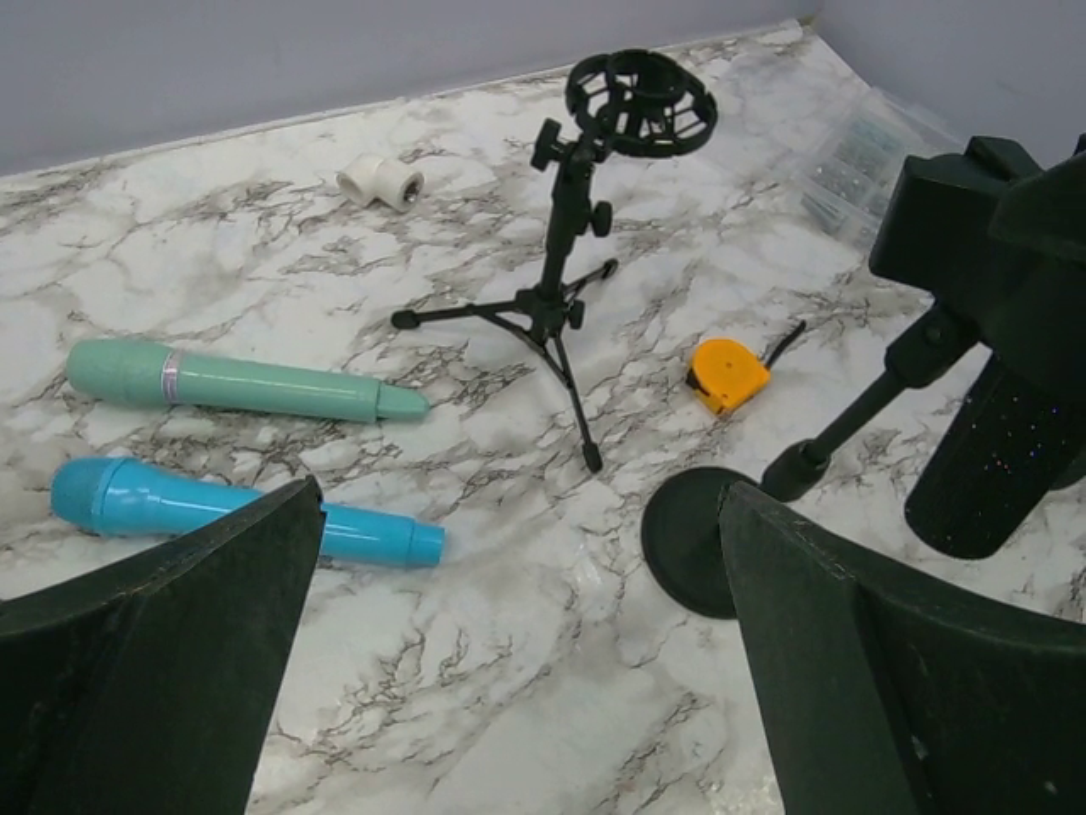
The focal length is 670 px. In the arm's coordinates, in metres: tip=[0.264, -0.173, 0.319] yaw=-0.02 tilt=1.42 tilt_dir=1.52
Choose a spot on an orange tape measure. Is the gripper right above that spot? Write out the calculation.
Orange tape measure: at (732, 369)
Going straight down, the gripper lands at: (462, 697)
Gap right in the picture ≈ 0.197 m
Gap up in the picture ≈ 0.242 m
Picture right, in the arm's axes = (cos(yaw), sin(yaw)) = (cos(-0.02), sin(-0.02)) = (1.000, -0.020)
Picture up, in the arm's axes = (-sin(yaw), cos(yaw)) = (0.020, 1.000)
Move = gap right × picture right + gap up × picture up = 0.197 × (1.000, -0.020) + 0.242 × (0.020, 1.000) = (0.202, 0.238) m
New position = tip + move = (0.264, -0.173) + (0.202, 0.238) = (0.466, 0.065) m
Distance to move = √(0.202² + 0.238²) = 0.312 m
Lined up (within 0.02 m)? 0.312 ≥ 0.02, so no
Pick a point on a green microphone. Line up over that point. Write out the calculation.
Green microphone: at (238, 379)
Going straight down, the gripper lands at: (462, 697)
Gap right in the picture ≈ -0.165 m
Gap up in the picture ≈ 0.193 m
Picture right, in the arm's axes = (cos(yaw), sin(yaw)) = (cos(-0.02), sin(-0.02)) = (1.000, -0.020)
Picture up, in the arm's axes = (-sin(yaw), cos(yaw)) = (0.020, 1.000)
Move = gap right × picture right + gap up × picture up = -0.165 × (1.000, -0.020) + 0.193 × (0.020, 1.000) = (-0.161, 0.196) m
New position = tip + move = (0.264, -0.173) + (-0.161, 0.196) = (0.103, 0.023) m
Distance to move = √((-0.161)² + 0.196²) = 0.254 m
Lined up before the move (within 0.02 m)? 0.254 ≥ 0.02, so no
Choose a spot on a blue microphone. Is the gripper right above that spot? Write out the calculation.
Blue microphone: at (160, 500)
Going straight down, the gripper lands at: (462, 697)
Gap right in the picture ≈ -0.189 m
Gap up in the picture ≈ 0.101 m
Picture right, in the arm's axes = (cos(yaw), sin(yaw)) = (cos(-0.02), sin(-0.02)) = (1.000, -0.020)
Picture up, in the arm's axes = (-sin(yaw), cos(yaw)) = (0.020, 1.000)
Move = gap right × picture right + gap up × picture up = -0.189 × (1.000, -0.020) + 0.101 × (0.020, 1.000) = (-0.187, 0.105) m
New position = tip + move = (0.264, -0.173) + (-0.187, 0.105) = (0.077, -0.068) m
Distance to move = √((-0.187)² + 0.105²) = 0.214 m
Lined up (within 0.02 m)? 0.214 ≥ 0.02, so no
